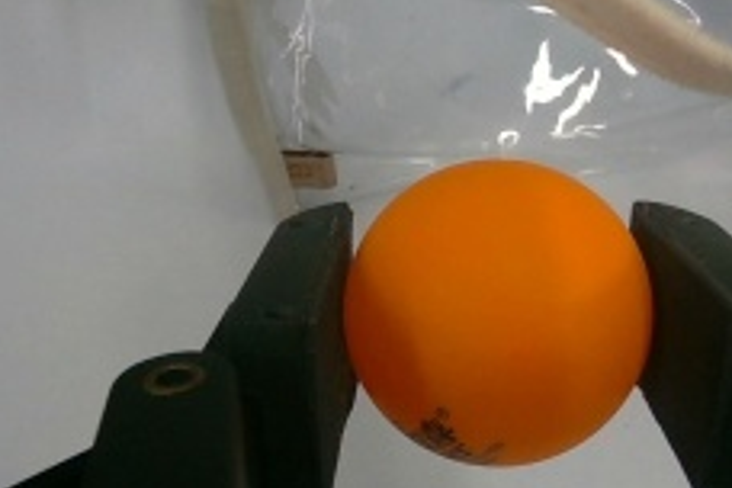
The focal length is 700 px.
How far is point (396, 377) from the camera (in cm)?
9.1
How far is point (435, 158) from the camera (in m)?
0.29
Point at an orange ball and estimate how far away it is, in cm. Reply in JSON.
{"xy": [496, 293], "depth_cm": 8.7}
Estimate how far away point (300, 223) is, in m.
0.11
